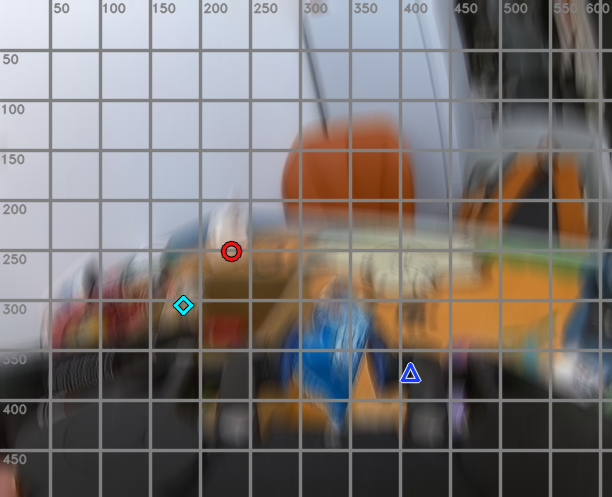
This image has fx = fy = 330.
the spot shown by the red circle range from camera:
66.1 centimeters
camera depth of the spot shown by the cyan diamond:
19.8 centimeters
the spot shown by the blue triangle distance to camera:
9.0 centimeters
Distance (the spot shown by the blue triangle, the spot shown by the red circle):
60.1 centimeters
